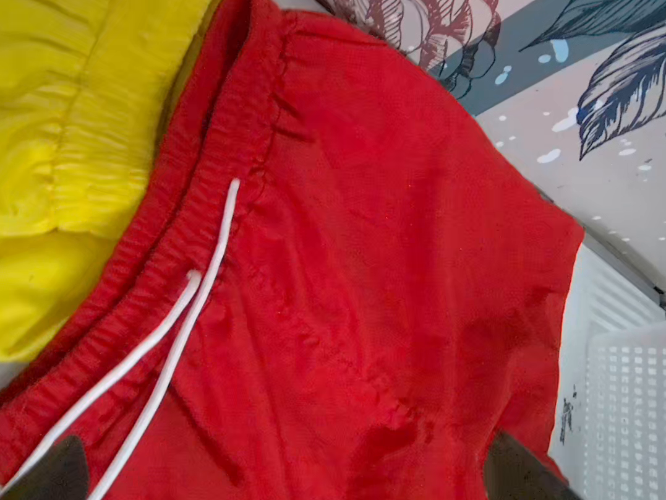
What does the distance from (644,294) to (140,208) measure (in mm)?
773

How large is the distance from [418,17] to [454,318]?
265 millimetres

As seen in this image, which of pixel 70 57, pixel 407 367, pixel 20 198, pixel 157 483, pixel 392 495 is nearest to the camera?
pixel 20 198

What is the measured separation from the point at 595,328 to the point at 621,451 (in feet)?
0.464

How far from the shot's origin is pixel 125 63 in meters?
0.220

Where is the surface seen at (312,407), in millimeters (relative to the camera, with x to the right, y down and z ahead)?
(-17, 104, 307)

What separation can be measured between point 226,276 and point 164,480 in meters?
0.112

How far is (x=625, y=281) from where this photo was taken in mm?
682

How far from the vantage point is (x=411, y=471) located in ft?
1.112

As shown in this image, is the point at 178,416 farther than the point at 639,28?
No

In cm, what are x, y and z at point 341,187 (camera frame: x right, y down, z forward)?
(0.4, -4.8, 33.7)

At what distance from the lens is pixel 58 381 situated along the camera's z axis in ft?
0.634

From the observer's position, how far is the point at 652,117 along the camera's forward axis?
1.521 feet

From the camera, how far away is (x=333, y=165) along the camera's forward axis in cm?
32.5

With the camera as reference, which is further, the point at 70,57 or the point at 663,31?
the point at 663,31

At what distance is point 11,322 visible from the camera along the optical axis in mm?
193

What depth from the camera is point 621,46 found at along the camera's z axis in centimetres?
39.3

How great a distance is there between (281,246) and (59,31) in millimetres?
173

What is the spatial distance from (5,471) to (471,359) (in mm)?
354

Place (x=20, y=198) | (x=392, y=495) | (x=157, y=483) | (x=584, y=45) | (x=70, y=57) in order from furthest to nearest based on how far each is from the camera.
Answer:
(x=584, y=45) → (x=392, y=495) → (x=157, y=483) → (x=70, y=57) → (x=20, y=198)

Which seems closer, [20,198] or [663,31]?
[20,198]

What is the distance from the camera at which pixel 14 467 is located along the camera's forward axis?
0.633ft

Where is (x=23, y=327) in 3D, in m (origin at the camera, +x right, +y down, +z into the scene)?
(-0.157, 0.036, 0.197)
